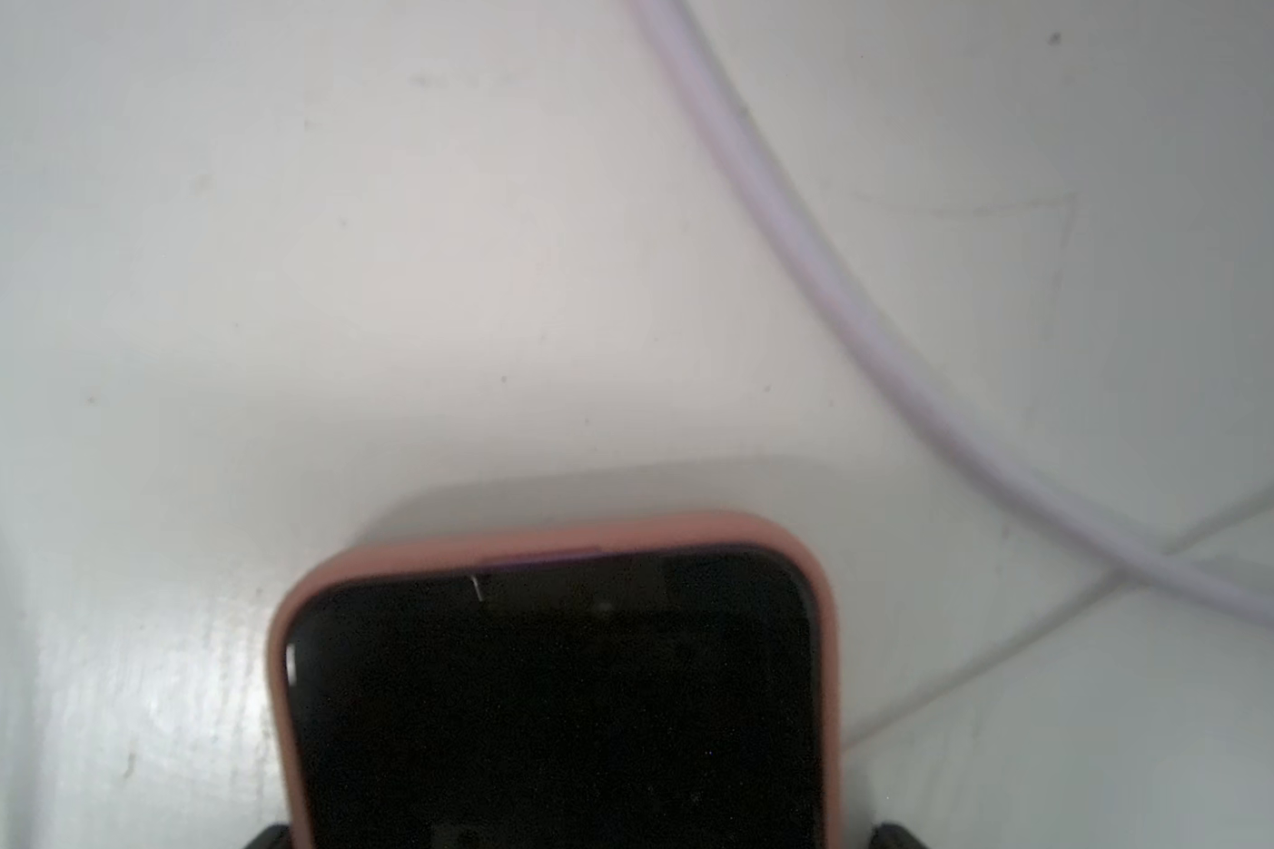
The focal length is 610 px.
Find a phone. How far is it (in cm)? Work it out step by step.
Location: (555, 706)
Edges: (289, 798), (837, 785)
Apparent span = sqrt((837 - 289)**2 + (798 - 785)**2) = 548 px
Actual span ~ 7.6 cm
Depth = focal length * actual span / apparent span = 610 * 7.6 / 548 = 8.5 cm
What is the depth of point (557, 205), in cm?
8.3
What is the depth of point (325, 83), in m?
0.080
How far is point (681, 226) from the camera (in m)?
0.084
